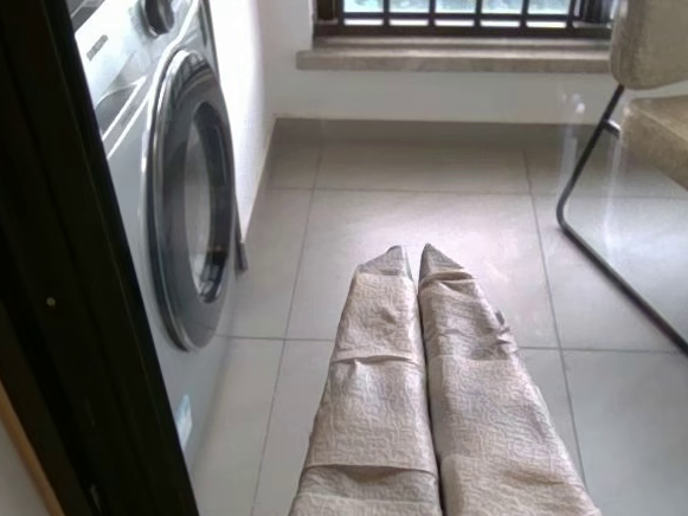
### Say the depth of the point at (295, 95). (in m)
2.13m.

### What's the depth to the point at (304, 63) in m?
2.08m.

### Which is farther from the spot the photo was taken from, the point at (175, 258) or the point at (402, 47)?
The point at (402, 47).

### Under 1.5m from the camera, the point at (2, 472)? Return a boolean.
True

